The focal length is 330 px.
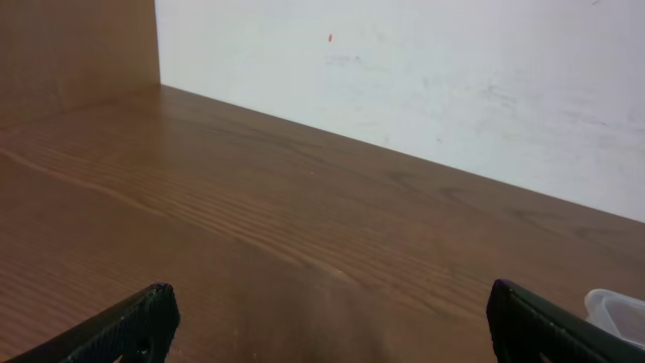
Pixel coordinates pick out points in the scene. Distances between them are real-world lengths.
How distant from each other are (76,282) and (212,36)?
1.640 feet

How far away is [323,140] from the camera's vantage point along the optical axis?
595 mm

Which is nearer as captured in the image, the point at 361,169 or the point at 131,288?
the point at 131,288

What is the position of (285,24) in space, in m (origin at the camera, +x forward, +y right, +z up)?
(0.566, -0.068, 0.274)

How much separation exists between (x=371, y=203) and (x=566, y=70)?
0.35 m

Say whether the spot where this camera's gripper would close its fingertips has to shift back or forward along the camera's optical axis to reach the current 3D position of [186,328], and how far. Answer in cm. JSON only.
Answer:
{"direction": "forward", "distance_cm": 15.9}

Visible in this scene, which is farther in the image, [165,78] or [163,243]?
[165,78]

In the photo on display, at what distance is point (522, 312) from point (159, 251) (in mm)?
316

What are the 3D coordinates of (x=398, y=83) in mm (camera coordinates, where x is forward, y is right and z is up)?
(553, 125, 168)

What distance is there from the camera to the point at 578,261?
1.373ft

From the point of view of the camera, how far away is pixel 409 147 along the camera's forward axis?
60.0 cm

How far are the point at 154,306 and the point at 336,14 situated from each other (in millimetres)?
549

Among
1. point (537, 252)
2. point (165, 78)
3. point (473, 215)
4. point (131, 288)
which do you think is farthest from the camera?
point (165, 78)

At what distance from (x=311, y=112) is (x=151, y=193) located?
0.33 m

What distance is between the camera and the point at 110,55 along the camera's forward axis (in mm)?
575

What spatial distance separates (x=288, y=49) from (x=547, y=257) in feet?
1.68

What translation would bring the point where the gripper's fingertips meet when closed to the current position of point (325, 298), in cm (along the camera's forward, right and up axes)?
(20.6, 0.1, -7.4)

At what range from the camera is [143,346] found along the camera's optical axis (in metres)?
0.08

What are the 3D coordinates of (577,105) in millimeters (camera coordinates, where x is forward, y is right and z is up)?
(491, 384, 117)

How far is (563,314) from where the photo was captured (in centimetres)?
7.1

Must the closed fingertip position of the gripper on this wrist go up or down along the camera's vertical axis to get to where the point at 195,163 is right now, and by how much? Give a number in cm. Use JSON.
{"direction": "up", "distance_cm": 6.0}

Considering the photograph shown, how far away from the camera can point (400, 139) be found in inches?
23.57

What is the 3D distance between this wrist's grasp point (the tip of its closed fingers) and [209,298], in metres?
0.22

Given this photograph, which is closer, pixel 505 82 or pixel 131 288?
pixel 131 288

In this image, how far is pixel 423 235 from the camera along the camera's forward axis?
0.41 metres

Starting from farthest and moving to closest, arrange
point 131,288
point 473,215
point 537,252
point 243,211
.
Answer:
1. point 473,215
2. point 537,252
3. point 243,211
4. point 131,288

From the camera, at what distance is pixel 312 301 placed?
0.971ft
